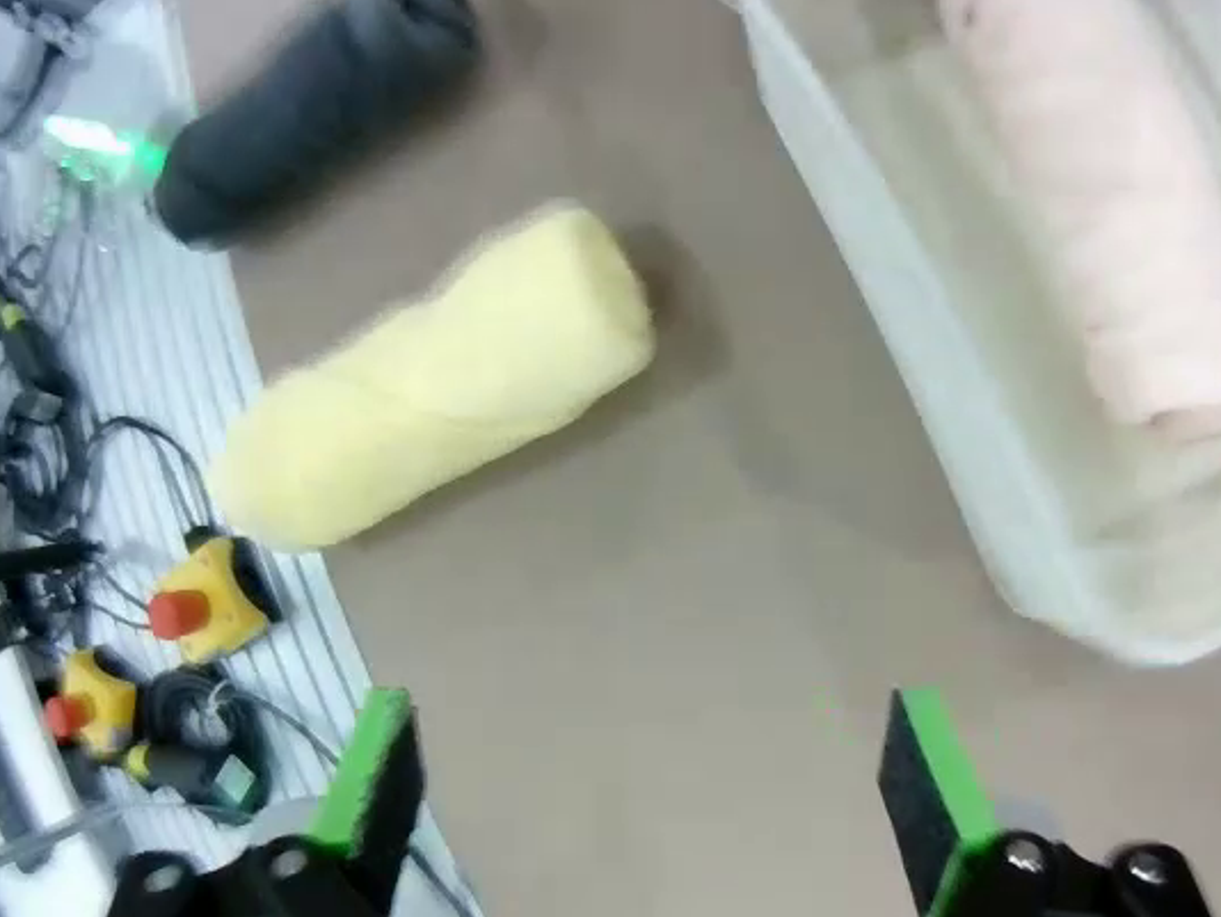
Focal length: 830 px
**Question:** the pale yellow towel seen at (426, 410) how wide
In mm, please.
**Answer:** 80 millimetres

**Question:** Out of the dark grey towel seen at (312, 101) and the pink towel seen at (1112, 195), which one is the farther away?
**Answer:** The dark grey towel

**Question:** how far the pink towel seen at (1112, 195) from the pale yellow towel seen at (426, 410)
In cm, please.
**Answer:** 27.9 centimetres

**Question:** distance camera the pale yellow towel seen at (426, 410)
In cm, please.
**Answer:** 33.2 centimetres

